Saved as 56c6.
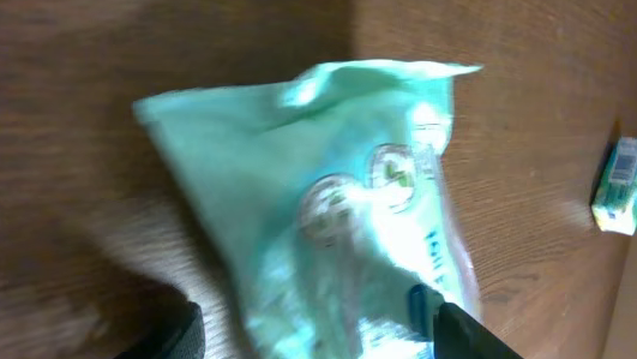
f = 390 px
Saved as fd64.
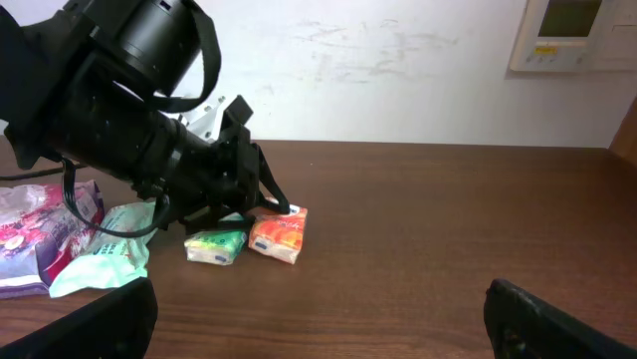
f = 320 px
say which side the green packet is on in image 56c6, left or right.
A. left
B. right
B

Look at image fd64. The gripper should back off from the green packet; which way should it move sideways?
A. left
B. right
B

